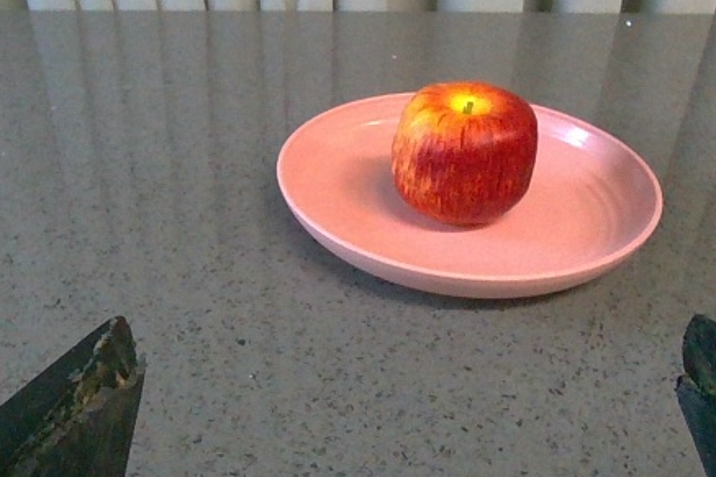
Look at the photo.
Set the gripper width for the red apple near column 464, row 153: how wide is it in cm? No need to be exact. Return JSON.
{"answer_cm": 7}
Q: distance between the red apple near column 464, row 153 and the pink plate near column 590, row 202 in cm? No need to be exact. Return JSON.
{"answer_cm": 10}
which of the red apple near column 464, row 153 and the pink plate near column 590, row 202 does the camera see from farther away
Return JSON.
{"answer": "pink plate"}
